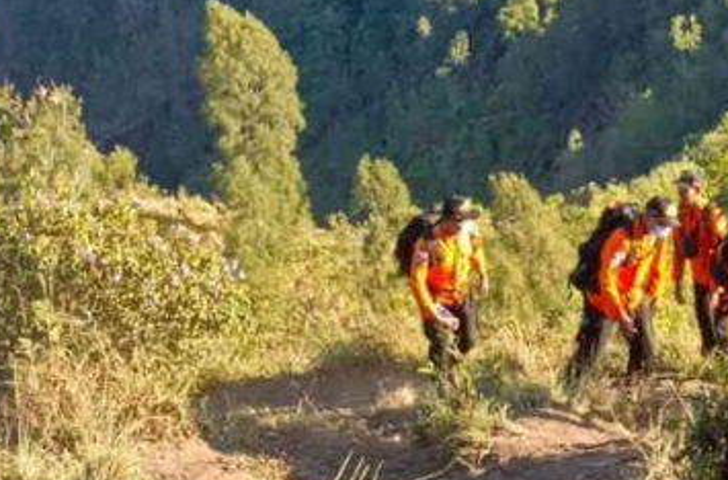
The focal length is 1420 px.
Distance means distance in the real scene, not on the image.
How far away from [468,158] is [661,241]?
4817cm

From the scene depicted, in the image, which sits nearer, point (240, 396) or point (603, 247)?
point (603, 247)

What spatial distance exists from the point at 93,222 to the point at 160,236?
44cm

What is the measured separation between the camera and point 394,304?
44.6 ft

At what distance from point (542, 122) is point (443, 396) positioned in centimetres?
4767

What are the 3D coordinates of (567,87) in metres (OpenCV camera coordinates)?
(7.90, -5.96, 54.65)

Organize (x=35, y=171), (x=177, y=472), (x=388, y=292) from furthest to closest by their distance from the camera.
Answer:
(x=388, y=292)
(x=35, y=171)
(x=177, y=472)

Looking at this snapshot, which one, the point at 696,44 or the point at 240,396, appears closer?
the point at 240,396

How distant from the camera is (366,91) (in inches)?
2744

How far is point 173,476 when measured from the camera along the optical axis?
670 cm

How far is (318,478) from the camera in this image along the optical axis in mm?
7250

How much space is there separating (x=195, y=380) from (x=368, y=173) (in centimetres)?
2843

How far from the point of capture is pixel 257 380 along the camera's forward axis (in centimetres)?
1046

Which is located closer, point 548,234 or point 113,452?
point 113,452

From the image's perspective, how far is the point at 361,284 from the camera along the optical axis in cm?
1478

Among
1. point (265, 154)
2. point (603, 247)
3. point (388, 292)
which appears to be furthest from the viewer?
point (265, 154)

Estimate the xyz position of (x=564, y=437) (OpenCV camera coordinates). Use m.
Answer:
(1.05, 1.04, 7.35)

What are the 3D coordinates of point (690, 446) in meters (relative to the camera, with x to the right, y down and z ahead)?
(1.18, 0.75, 5.05)

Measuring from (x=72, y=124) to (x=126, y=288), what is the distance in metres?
13.0

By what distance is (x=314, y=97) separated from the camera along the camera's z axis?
235 feet

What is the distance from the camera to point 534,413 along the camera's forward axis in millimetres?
7850

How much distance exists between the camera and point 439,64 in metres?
65.5

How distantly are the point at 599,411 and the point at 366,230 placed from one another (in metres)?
11.5
